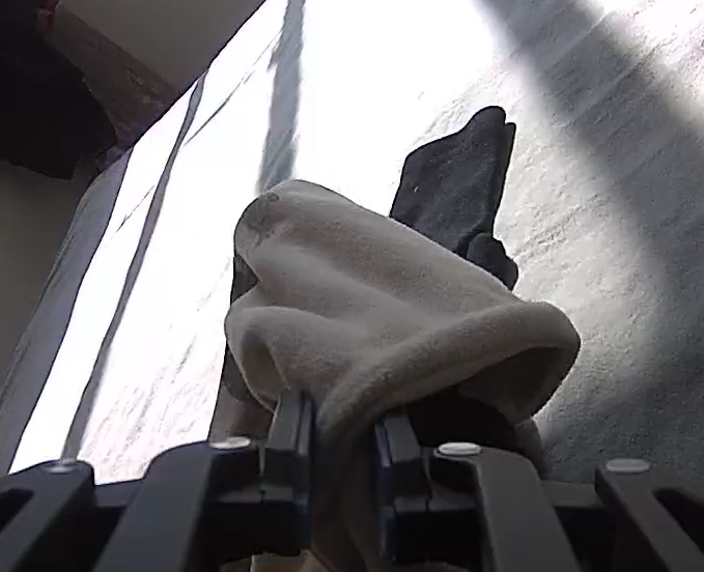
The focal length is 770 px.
Tell me the distance between the camera and the spot at (x=97, y=118). Answer: about 2540 mm
How far from the camera would you say the spot at (x=55, y=123) is? Answer: about 2451 mm
please estimate depth for the spot at (x=466, y=56) Answer: about 548 mm
How much farther off is the spot at (x=178, y=200) than the spot at (x=650, y=287)? Answer: about 820 mm
The spot at (x=191, y=28) nearer to the lens than the spot at (x=140, y=259)? True or false? Answer: false
